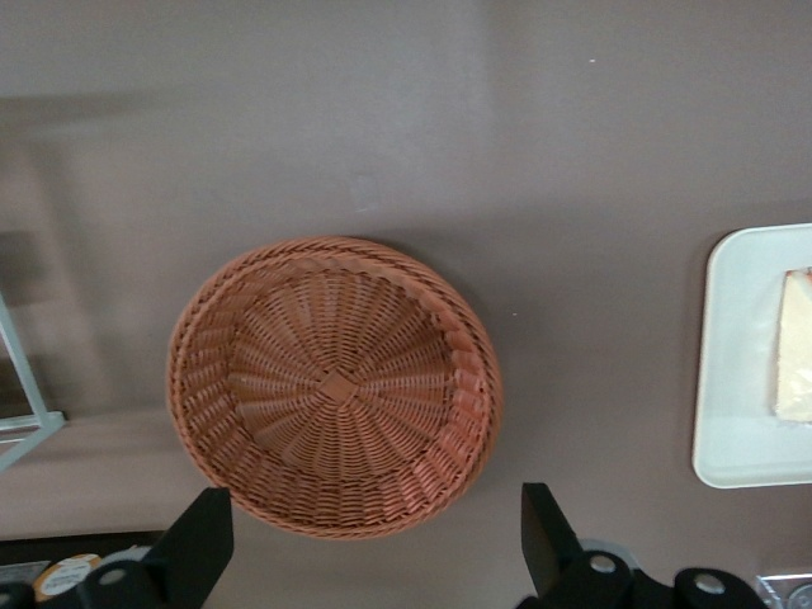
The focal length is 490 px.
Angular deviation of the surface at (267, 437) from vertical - 63°
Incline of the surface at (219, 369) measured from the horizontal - 52°
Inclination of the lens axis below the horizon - 74°
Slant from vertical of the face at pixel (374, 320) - 85°
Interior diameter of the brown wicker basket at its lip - 26.2 centimetres
